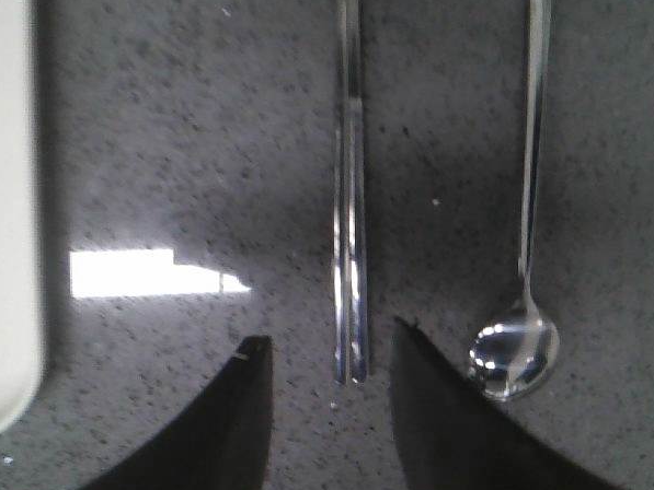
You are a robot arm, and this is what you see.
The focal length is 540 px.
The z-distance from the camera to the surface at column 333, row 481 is 0.228 meters.
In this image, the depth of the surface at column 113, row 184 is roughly 0.201 meters.
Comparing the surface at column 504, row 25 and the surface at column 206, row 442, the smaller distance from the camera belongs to the surface at column 206, row 442.
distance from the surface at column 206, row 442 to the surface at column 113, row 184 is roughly 0.150 meters
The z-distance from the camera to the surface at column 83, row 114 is 0.197 meters.
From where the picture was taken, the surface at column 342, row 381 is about 0.221 meters away.
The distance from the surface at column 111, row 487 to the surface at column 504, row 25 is 0.204 meters.
